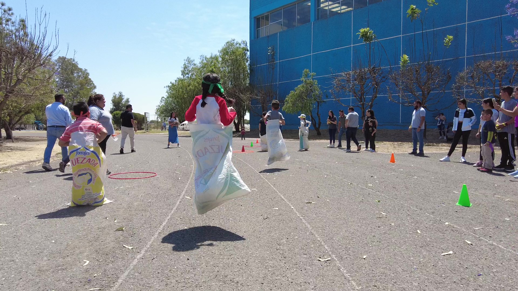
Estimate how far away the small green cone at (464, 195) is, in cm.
580.1
